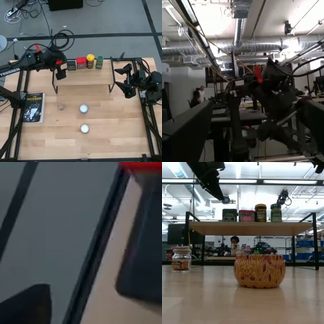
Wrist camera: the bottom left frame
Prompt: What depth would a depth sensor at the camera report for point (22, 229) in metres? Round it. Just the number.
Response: 1.6

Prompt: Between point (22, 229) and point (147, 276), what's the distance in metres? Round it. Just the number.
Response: 1.5

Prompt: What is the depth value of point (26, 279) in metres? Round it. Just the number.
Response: 1.5

